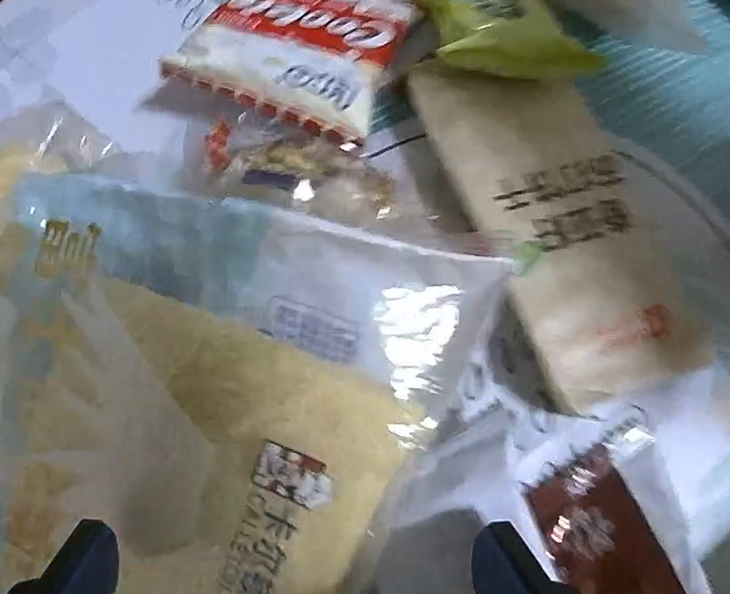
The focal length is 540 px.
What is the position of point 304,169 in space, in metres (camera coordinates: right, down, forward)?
(-0.014, -0.032, 0.131)

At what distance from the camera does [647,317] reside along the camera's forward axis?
5.02 inches

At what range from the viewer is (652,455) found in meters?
0.127

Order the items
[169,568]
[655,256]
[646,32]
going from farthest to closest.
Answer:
[646,32]
[655,256]
[169,568]

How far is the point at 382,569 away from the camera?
0.118m

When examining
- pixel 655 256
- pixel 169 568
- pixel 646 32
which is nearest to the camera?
pixel 169 568

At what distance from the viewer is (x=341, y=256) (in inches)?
4.26

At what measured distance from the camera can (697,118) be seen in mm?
159

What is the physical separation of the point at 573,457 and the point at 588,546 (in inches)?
0.92

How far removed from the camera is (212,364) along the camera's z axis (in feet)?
0.336

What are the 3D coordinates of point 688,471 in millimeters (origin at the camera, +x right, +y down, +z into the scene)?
(91, 43, 125)

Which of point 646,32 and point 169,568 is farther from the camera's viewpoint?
point 646,32

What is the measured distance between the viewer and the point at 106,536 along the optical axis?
87 millimetres

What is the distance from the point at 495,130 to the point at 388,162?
3.2 cm

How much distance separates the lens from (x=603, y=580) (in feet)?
0.374

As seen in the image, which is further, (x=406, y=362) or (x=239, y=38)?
(x=239, y=38)

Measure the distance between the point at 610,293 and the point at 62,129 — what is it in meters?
0.176

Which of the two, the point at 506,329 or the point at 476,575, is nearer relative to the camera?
the point at 476,575

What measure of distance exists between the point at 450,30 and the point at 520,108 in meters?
0.030

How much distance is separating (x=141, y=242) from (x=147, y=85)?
9.0 cm

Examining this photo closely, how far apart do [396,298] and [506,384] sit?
4.3 cm

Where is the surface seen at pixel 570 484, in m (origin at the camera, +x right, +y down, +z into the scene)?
(0.054, 0.045, 0.125)

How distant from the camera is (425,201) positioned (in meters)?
0.148
